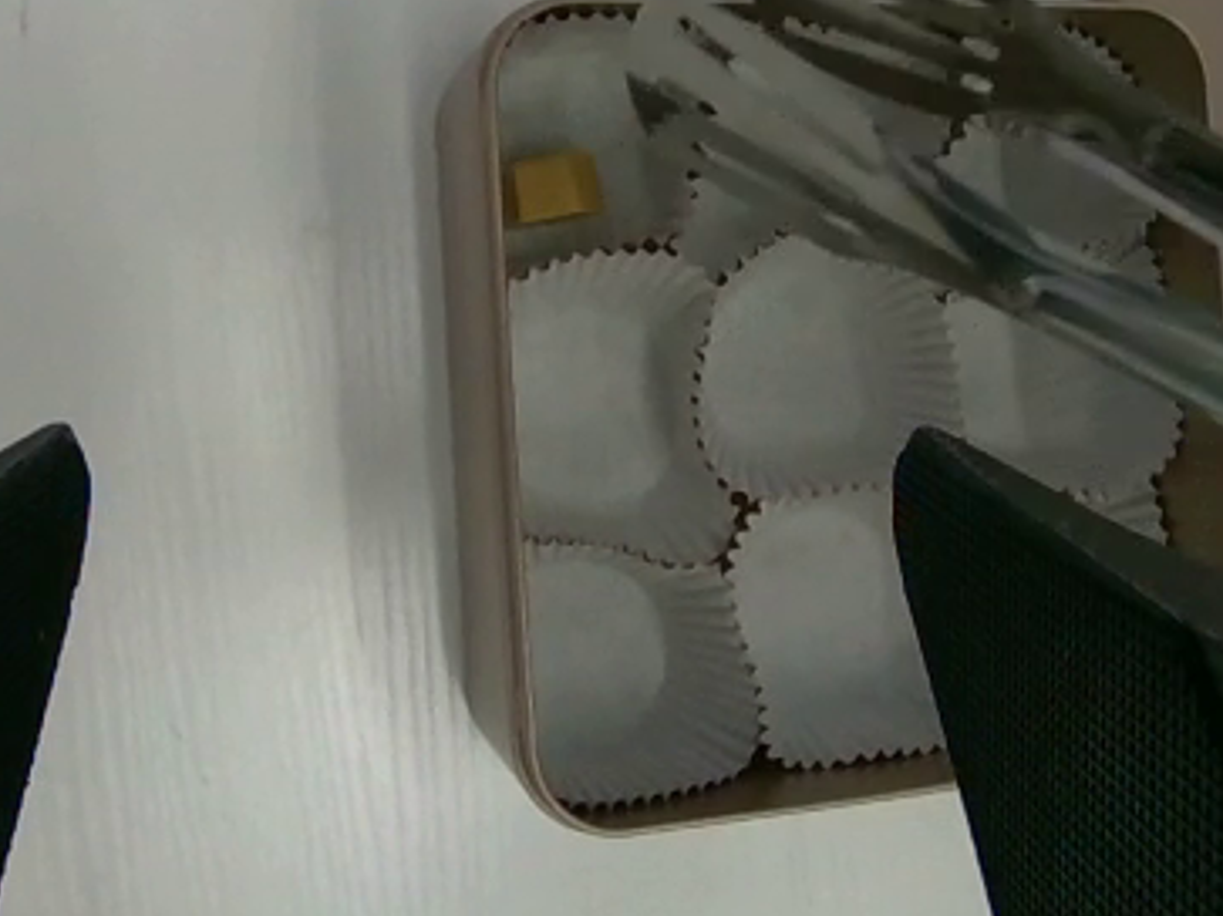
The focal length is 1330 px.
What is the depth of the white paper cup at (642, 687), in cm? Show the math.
Real size ≈ 5.5 cm
Edges: (633, 559), (651, 794)
Size in pixels = √((651 − 633)² + (794 − 559)²) = 236 px
Depth = focal length × real size ÷ size in pixels = 1330 × 5.5 ÷ 236 = 31.0 cm
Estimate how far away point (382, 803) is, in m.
0.324
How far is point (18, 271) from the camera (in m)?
0.309
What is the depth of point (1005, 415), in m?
0.362
